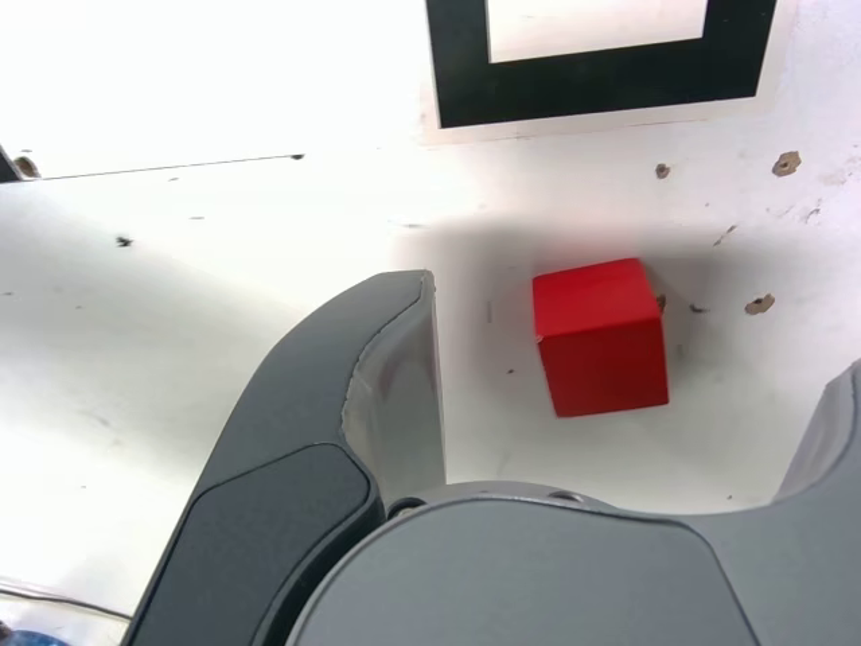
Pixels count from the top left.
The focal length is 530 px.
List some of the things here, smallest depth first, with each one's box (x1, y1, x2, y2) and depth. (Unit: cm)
- black square marker: [426, 0, 778, 129]; 15.5 cm
- red cube: [533, 258, 669, 417]; 16.9 cm

